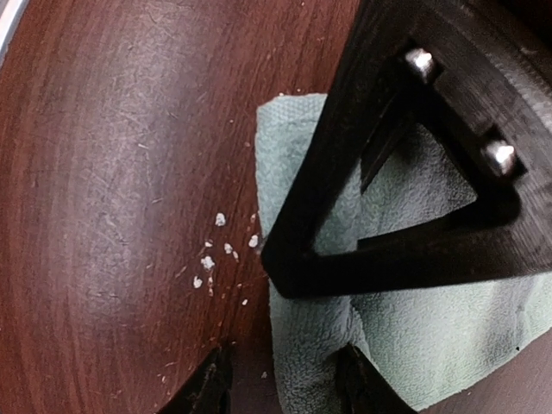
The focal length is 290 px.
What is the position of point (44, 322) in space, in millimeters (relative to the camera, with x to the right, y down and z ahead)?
(-92, 46, 82)

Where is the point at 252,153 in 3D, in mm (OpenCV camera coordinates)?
(-9, -17, 95)

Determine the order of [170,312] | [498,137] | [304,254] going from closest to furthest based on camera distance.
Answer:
[498,137], [304,254], [170,312]

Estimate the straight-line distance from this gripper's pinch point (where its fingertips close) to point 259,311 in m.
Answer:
0.020

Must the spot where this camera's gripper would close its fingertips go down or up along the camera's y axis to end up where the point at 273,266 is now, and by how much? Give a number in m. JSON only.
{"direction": "up", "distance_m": 0.038}

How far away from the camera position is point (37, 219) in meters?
0.080

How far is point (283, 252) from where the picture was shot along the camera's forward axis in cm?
7.6

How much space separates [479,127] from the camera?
0.039 metres

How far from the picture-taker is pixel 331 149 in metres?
0.062

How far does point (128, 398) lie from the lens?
0.299 ft

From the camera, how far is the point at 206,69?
8.9cm

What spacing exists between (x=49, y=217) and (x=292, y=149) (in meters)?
0.087

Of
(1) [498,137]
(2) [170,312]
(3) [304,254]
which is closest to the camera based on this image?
(1) [498,137]

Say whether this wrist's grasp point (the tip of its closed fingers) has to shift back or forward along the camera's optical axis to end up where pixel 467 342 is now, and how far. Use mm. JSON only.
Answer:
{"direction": "forward", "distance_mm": 18}

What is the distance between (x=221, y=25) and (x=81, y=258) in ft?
0.313

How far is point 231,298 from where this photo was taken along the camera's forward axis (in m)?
0.097

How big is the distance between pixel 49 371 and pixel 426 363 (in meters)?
0.164

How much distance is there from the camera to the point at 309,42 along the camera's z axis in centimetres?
9.6

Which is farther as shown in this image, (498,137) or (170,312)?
(170,312)

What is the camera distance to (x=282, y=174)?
8.2cm

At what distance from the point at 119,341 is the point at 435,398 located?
0.457 feet

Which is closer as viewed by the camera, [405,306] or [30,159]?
[30,159]

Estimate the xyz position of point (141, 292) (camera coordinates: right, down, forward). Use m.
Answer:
(-0.048, 0.030, 0.090)

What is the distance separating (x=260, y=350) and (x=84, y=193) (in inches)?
3.34

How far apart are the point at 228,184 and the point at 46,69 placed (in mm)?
84

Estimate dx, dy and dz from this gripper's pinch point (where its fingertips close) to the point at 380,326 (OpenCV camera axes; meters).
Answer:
(0.037, -0.007, 0.011)

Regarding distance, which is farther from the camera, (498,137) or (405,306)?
(405,306)
